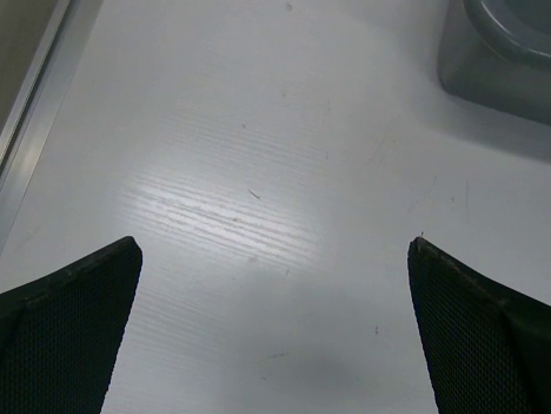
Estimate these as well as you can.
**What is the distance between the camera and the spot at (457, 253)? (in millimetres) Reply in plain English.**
The camera's distance to the spot at (457, 253) comes out to 374 millimetres.

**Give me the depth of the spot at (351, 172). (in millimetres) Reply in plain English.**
The depth of the spot at (351, 172) is 379 millimetres.

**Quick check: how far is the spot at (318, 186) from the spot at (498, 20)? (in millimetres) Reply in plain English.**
Going straight from the spot at (318, 186) to the spot at (498, 20) covers 179 millimetres.

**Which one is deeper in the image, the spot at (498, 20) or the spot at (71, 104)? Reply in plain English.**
Comparing the spot at (71, 104) with the spot at (498, 20), the object at greater depth is the spot at (71, 104).

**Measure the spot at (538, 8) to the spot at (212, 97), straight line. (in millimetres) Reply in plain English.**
Measured point to point, the spot at (538, 8) and the spot at (212, 97) are 303 millimetres apart.

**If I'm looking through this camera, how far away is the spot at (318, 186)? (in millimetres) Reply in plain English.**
From where the picture was taken, the spot at (318, 186) is about 377 millimetres away.

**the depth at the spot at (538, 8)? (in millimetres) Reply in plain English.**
The spot at (538, 8) is at a depth of 401 millimetres.

